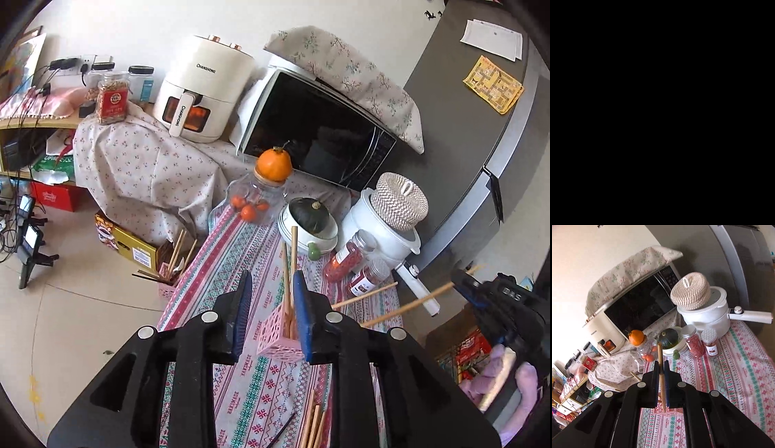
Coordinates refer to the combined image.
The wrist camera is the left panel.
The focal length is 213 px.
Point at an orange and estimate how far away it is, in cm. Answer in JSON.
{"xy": [275, 164], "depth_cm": 47.1}
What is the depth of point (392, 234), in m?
0.48
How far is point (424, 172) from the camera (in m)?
0.66
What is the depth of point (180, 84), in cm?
43.7
